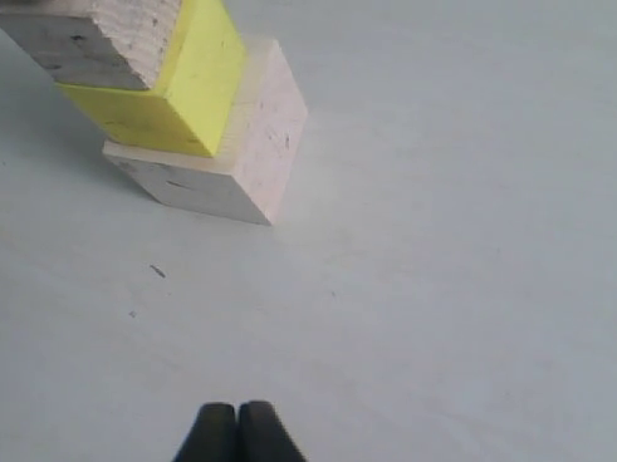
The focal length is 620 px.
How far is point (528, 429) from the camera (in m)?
0.31
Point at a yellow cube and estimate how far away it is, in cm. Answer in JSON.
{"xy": [179, 116], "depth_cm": 27.6}
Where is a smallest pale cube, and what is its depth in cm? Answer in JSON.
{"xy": [238, 185], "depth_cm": 32.2}
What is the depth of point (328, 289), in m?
0.36
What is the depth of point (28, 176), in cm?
46.1
